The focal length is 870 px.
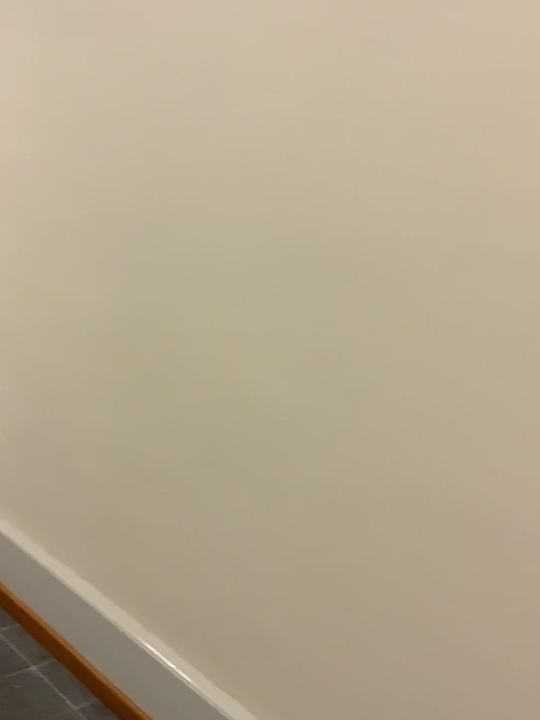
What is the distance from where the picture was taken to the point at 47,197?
2.32 m

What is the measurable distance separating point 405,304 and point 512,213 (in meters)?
0.25

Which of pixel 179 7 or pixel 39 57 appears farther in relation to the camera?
pixel 39 57

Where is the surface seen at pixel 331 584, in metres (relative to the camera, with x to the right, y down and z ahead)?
(0.12, 0.43, 1.69)

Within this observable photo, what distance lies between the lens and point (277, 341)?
1.75m

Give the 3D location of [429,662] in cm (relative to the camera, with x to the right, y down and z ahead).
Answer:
(28, 53, 154)

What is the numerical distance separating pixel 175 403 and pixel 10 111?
1.04 m

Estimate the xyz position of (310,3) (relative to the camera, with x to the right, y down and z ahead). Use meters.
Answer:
(0.08, -0.66, 1.60)

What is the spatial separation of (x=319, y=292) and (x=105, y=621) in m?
1.09

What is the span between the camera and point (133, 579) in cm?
217

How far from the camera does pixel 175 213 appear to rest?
1.94 metres

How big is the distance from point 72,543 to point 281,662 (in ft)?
2.62

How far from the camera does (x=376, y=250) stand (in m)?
1.55

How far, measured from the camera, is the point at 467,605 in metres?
1.48

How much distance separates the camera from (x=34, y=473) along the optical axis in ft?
8.11

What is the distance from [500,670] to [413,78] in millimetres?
984

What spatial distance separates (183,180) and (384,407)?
2.32 feet

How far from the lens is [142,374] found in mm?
2073

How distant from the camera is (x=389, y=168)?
1.52m
